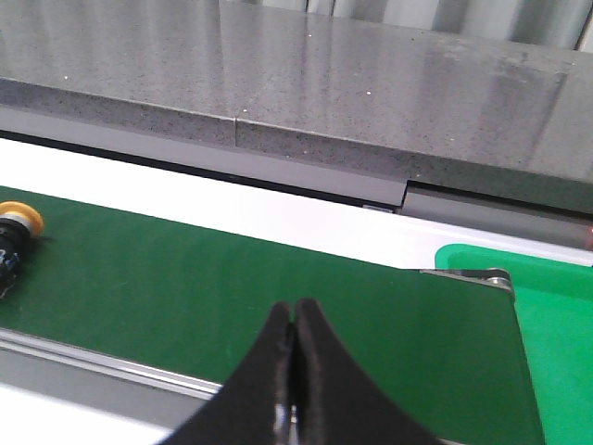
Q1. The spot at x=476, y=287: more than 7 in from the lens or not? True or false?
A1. true

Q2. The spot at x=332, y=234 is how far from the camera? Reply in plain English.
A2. Depth: 21.1 in.

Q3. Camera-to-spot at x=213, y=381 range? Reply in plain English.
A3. The spot at x=213, y=381 sits about 11.6 in away.

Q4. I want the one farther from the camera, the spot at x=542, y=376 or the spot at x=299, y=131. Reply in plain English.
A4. The spot at x=299, y=131 is farther.

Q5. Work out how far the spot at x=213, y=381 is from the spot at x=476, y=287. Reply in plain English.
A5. About 9.0 in.

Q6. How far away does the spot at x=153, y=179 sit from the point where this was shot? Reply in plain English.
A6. 23.3 in.

